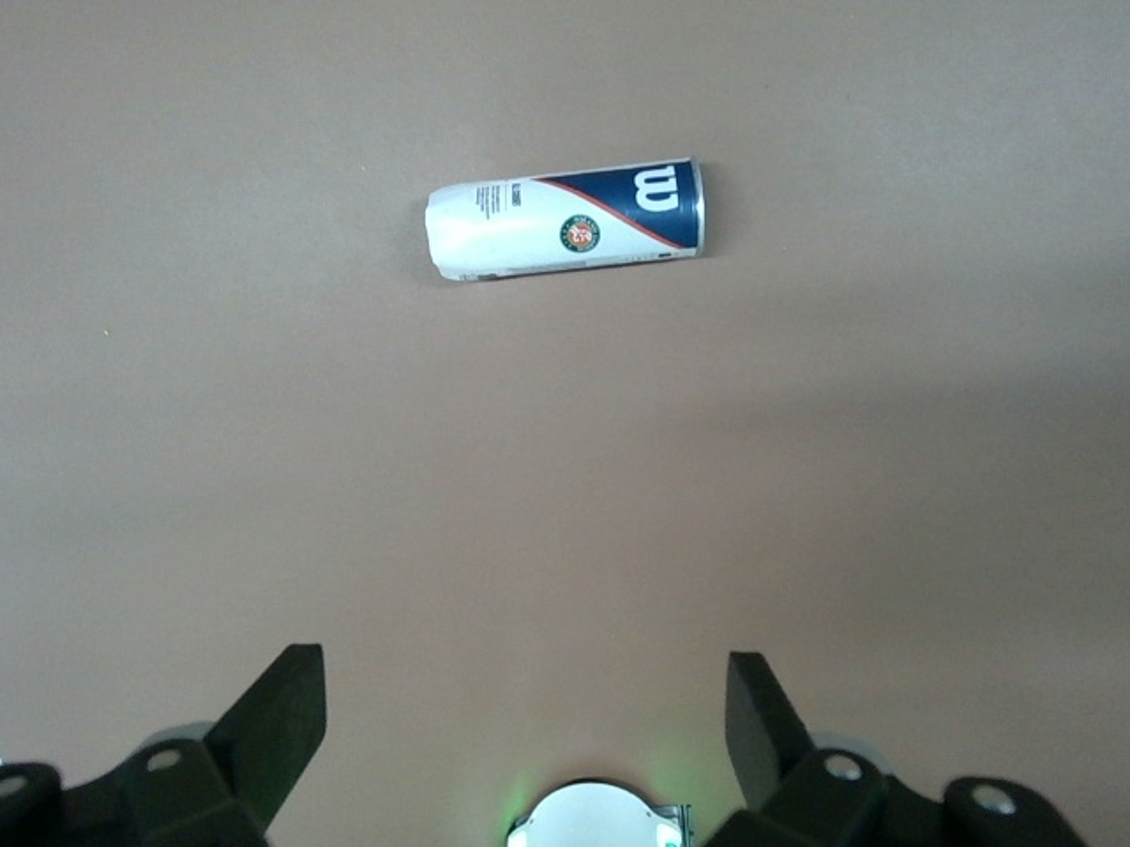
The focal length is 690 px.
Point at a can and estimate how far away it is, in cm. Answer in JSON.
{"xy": [629, 212], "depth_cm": 50.7}
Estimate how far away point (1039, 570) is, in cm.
64.4
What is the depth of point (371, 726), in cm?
72.1
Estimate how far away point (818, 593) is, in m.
0.659
